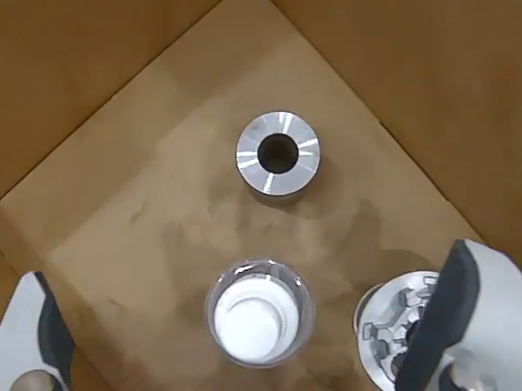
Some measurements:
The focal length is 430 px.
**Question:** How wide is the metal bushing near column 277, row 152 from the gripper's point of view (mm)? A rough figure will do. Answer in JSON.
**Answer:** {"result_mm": 40}

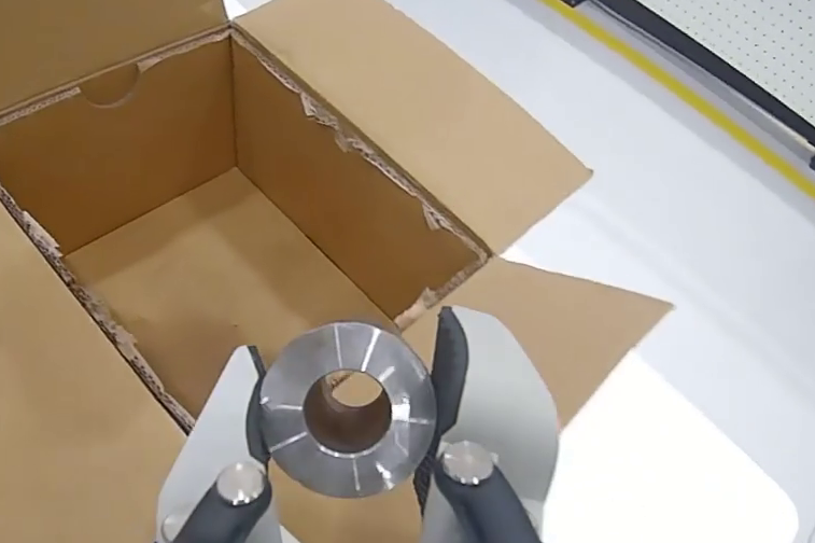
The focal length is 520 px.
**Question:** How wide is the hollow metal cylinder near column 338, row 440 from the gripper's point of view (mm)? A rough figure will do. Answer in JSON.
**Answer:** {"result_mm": 37}

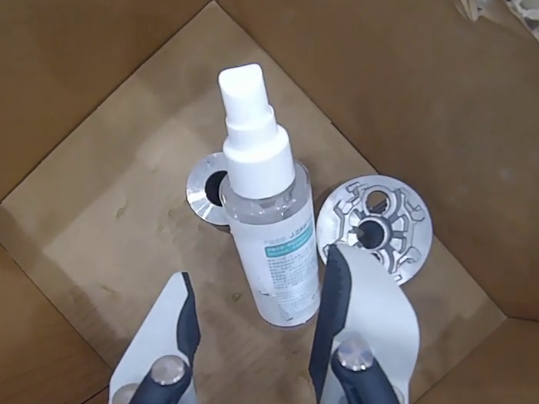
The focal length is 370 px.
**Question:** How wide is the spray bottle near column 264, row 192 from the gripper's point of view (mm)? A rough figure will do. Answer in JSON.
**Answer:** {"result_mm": 37}

